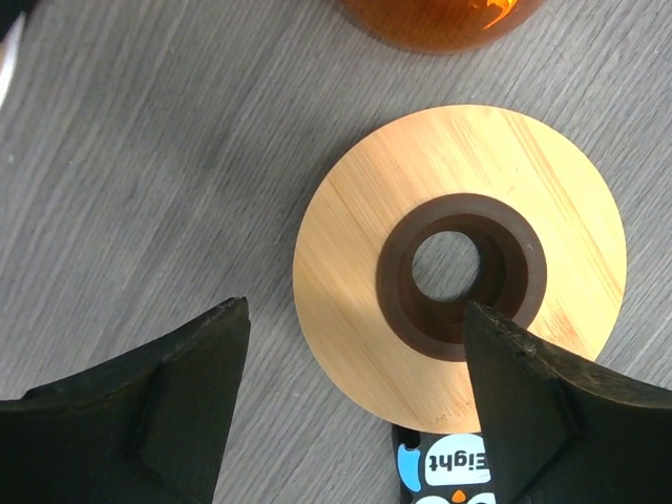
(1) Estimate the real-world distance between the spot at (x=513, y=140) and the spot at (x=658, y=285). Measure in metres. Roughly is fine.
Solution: 0.10 metres
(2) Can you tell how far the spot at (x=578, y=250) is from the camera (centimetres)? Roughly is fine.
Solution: 16 centimetres
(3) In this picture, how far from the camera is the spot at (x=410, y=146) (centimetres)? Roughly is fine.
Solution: 15 centimetres
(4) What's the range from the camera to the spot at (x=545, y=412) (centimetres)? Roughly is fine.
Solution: 8 centimetres
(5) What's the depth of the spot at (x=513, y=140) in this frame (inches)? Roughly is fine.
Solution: 6 inches
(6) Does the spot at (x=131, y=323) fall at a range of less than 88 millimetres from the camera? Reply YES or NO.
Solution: NO
